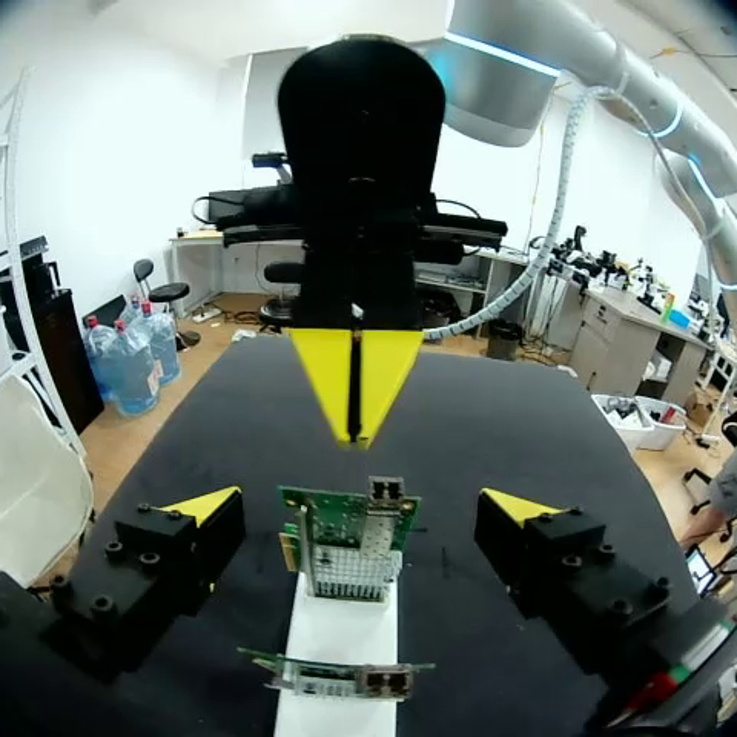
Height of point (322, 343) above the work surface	22.0 cm
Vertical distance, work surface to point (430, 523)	0.0 cm
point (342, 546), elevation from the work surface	10.3 cm
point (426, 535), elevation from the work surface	0.0 cm
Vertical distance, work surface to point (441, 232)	25.5 cm
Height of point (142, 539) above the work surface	20.1 cm
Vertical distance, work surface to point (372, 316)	22.7 cm
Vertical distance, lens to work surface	26.6 cm
